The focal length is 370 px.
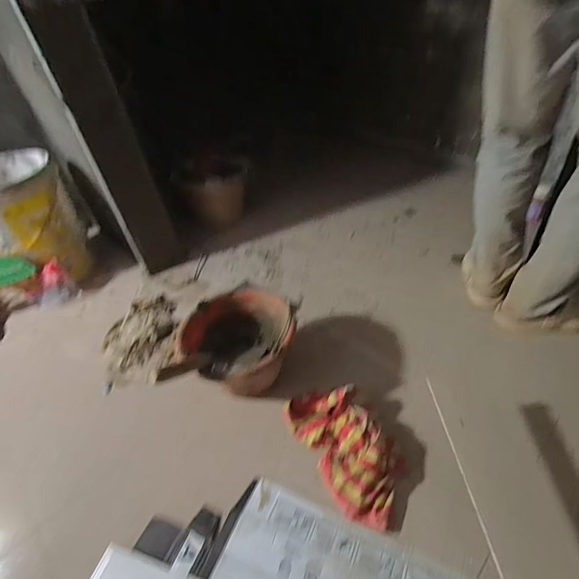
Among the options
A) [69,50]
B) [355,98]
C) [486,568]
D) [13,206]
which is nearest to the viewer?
[486,568]

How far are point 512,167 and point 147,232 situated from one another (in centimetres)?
100.1

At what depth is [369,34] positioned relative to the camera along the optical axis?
4.132ft

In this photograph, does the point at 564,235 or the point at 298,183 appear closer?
the point at 564,235

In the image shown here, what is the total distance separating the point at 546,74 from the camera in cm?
61.2

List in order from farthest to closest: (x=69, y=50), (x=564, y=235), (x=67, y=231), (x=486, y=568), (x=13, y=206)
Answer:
(x=67, y=231) → (x=13, y=206) → (x=69, y=50) → (x=564, y=235) → (x=486, y=568)

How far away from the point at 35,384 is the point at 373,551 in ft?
3.42

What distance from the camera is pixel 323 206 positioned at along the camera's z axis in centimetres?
146.0

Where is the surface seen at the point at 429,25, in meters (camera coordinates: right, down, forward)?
(0.486, -0.918, 1.238)

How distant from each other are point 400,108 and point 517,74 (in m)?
0.86

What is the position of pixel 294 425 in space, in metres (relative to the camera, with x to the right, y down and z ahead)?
(0.011, 0.272, 0.741)

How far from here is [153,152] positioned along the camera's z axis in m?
1.08

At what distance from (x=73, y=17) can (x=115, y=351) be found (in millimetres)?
765

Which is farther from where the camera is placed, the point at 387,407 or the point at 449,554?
the point at 387,407

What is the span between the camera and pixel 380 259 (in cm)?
112.1

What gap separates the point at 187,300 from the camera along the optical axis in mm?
1098

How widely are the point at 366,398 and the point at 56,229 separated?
1.00 metres

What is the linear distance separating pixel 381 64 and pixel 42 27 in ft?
3.48

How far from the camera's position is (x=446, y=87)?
135.4 centimetres

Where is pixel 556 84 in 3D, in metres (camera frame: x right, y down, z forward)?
(0.474, -0.364, 0.627)

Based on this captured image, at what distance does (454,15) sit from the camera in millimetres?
1203

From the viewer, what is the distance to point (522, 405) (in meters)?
0.73

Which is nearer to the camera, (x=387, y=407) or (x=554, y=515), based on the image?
(x=554, y=515)
